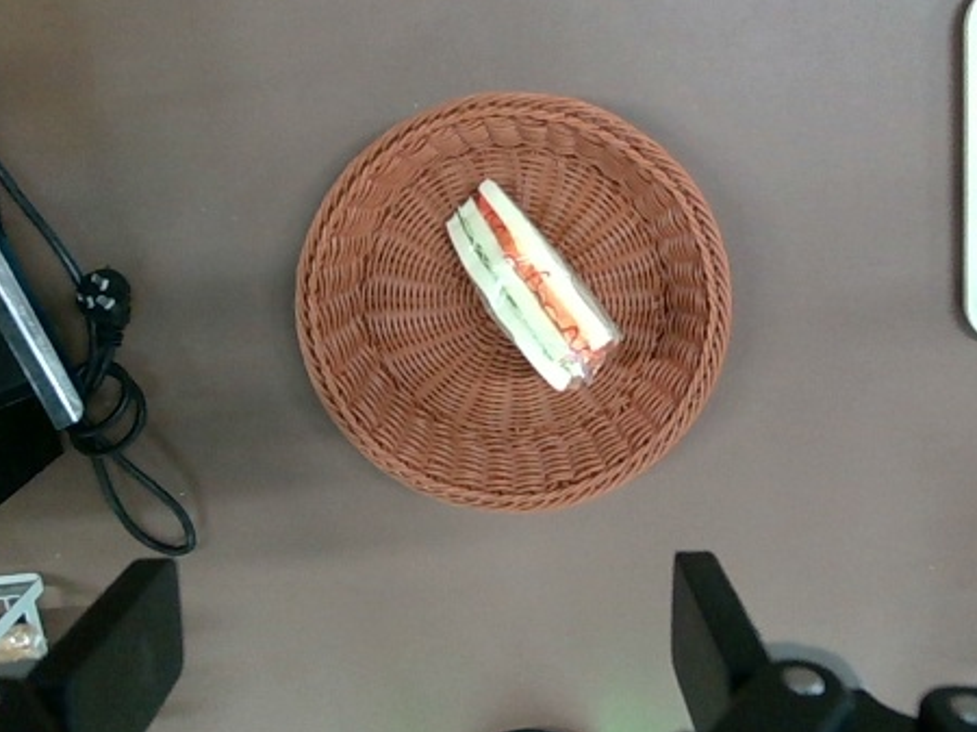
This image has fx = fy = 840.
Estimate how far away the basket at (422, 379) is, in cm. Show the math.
Actual span ~ 29.5 cm
Edge pixels: (296, 301), (730, 301)
Span in the image = 730 - 296 = 434 px
Distance = focal length * actual span / span in the image = 840 * 29.5 / 434 = 57.1 cm
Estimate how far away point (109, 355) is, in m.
0.610
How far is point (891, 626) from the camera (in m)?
0.697
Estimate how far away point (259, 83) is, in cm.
58.5
